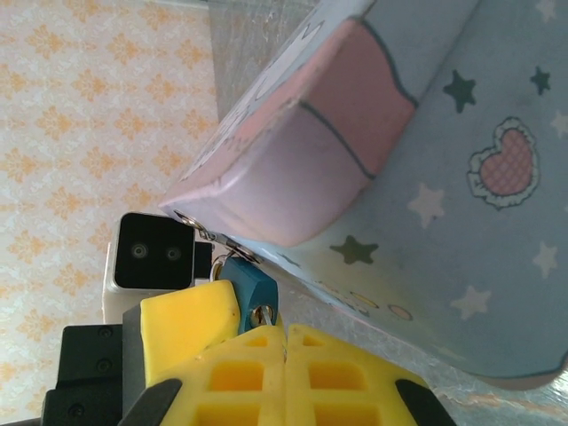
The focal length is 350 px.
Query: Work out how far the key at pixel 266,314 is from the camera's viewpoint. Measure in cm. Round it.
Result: 11 cm
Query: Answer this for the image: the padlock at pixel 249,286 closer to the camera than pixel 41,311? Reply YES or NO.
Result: YES
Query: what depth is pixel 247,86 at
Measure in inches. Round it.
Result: 19 in
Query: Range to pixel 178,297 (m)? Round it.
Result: 0.12 m
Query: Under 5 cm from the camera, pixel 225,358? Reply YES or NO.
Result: NO
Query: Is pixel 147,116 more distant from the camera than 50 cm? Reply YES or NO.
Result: YES
